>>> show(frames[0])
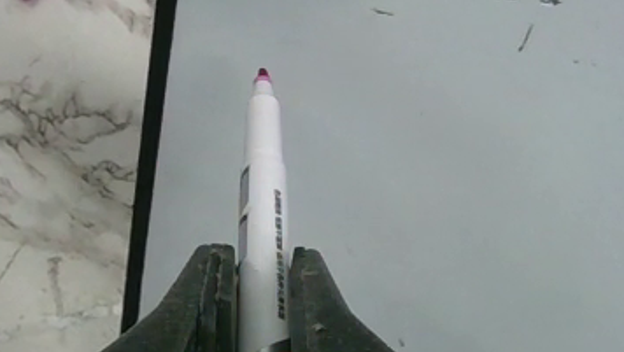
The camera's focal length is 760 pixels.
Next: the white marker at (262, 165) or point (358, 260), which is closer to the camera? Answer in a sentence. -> That's the white marker at (262, 165).
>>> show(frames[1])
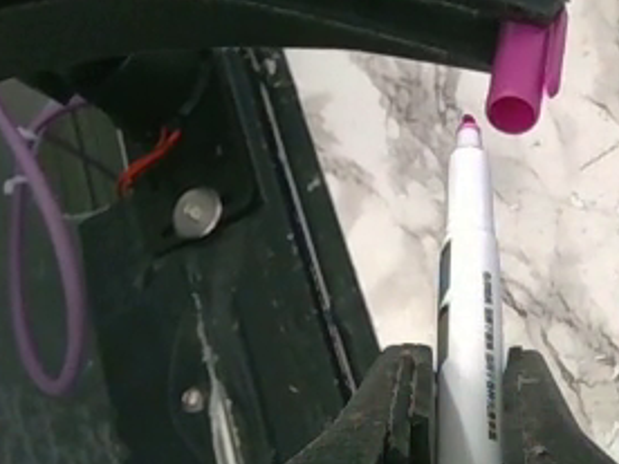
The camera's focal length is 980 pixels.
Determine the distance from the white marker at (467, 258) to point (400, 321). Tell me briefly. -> 31.2 centimeters or so.
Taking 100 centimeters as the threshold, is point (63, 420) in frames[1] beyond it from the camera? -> No
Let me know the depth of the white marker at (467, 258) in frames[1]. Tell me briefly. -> 15.7 centimeters or so.
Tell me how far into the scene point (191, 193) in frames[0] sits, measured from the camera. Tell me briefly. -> Maybe 24.7 centimeters.
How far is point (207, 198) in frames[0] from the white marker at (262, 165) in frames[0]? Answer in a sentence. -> That's roughly 9.2 centimeters.
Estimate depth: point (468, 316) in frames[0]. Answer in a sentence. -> It's roughly 26.8 centimeters from the lens.
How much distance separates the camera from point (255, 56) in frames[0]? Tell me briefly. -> Depth: 22.2 centimeters.
